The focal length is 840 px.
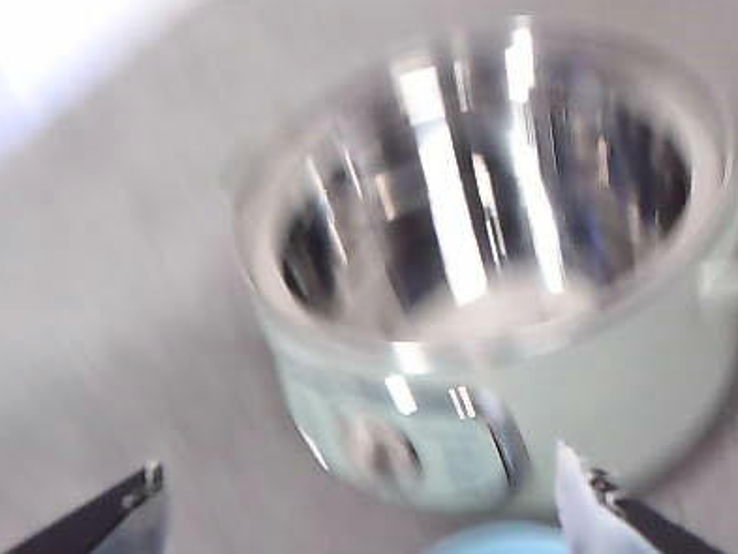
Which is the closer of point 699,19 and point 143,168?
point 699,19

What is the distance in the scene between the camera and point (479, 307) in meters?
0.514

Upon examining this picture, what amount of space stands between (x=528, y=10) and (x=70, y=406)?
54.0cm

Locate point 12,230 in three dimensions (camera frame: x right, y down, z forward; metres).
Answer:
(-0.328, -0.043, 0.787)

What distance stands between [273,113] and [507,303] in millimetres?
388

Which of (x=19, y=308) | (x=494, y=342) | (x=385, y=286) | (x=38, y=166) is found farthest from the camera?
(x=38, y=166)

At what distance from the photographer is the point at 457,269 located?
1.701ft

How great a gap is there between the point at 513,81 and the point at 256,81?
0.450 metres

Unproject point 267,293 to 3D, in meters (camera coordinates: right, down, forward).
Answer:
(-0.049, 0.008, 0.406)

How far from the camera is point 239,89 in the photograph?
2.840 ft

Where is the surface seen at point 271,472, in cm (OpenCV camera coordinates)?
(-5.8, 11.5, 49.4)

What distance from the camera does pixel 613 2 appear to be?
0.775 m

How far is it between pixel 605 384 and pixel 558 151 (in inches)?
6.78

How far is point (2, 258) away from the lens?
0.754m

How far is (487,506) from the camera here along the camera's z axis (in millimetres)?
380

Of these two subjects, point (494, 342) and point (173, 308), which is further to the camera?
point (173, 308)

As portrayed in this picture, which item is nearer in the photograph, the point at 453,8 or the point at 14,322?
the point at 14,322

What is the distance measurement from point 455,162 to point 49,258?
0.407 metres

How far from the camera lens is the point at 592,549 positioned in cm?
11.5

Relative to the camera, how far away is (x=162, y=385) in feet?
1.885

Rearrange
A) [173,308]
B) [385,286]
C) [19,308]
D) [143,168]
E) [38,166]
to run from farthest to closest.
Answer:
1. [38,166]
2. [143,168]
3. [19,308]
4. [173,308]
5. [385,286]

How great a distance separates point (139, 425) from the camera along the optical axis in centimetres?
55.3

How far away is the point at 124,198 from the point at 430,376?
50.9 centimetres
